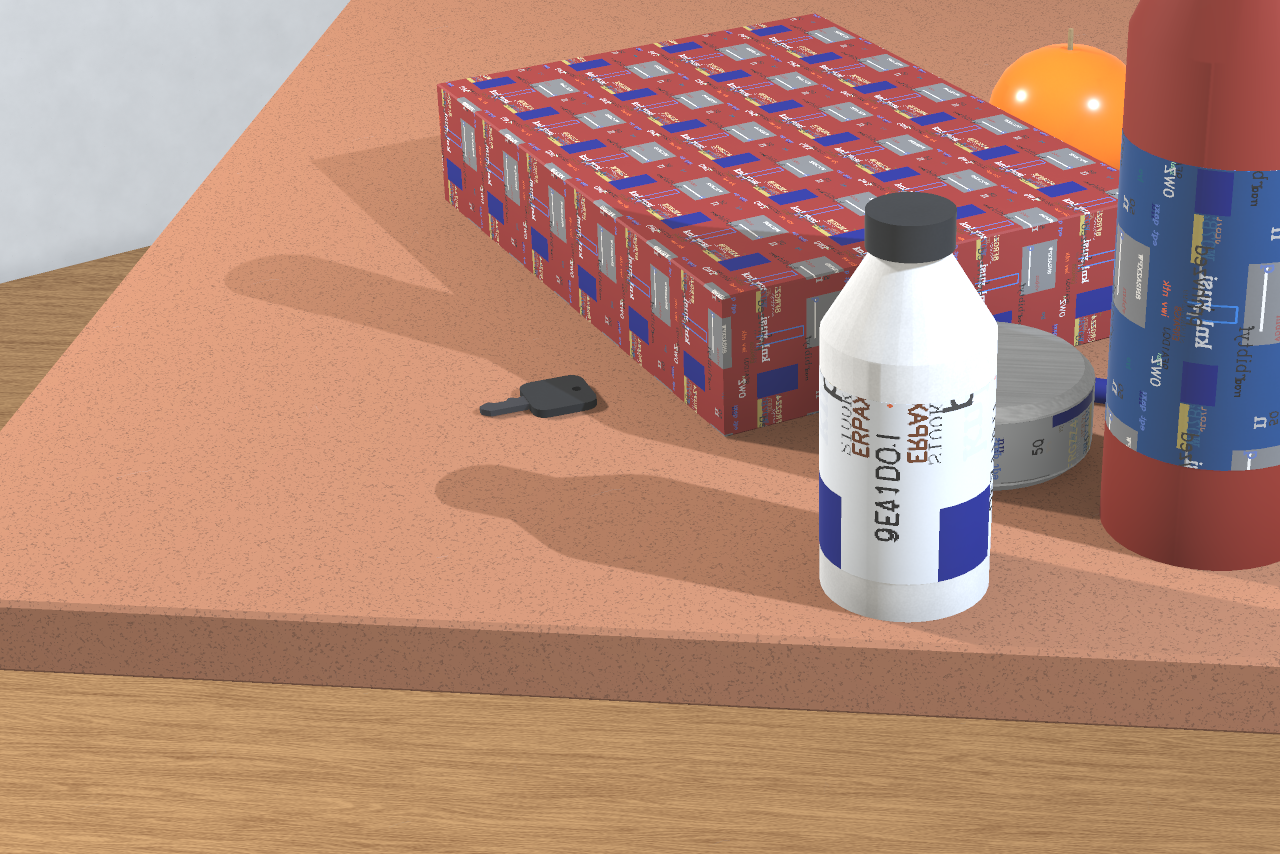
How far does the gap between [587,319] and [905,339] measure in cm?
29.4

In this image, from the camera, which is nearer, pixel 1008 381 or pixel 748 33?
pixel 1008 381

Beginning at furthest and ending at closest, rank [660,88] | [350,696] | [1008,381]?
[350,696], [660,88], [1008,381]

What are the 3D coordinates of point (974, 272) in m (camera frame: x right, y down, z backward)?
(0.135, -0.062, -0.984)

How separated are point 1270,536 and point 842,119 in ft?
1.094

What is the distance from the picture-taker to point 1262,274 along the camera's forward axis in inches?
31.73

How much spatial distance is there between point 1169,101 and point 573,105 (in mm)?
400

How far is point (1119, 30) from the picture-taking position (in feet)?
4.585

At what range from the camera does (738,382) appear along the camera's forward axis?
953 millimetres

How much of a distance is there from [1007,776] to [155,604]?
1.611m

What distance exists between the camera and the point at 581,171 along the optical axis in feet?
3.471

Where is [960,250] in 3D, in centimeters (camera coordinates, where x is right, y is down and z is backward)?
(12.8, -7.1, -97.6)

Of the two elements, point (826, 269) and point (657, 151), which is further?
point (657, 151)

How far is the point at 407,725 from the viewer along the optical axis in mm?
2472

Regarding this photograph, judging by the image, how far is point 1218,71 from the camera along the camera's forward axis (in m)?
0.778

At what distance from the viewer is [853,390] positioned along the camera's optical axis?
2.633ft

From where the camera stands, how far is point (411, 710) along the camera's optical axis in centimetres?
249.6
